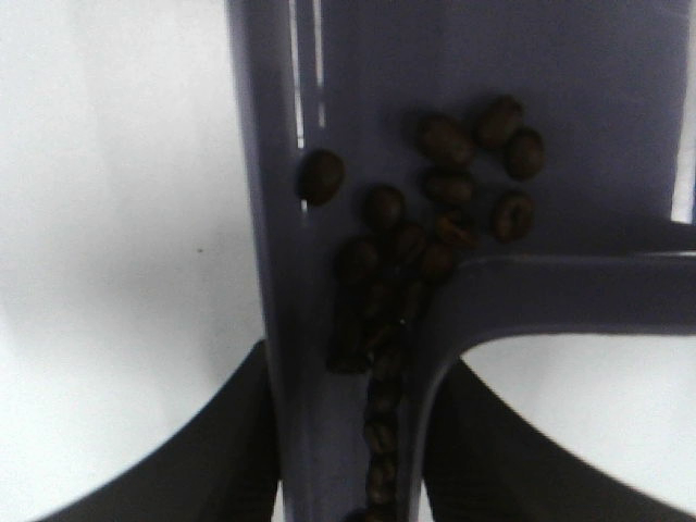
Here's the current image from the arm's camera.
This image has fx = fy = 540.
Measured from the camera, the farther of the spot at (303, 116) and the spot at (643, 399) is the spot at (643, 399).
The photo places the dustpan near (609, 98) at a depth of 10.3cm.
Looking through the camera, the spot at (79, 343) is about 12.6cm away.
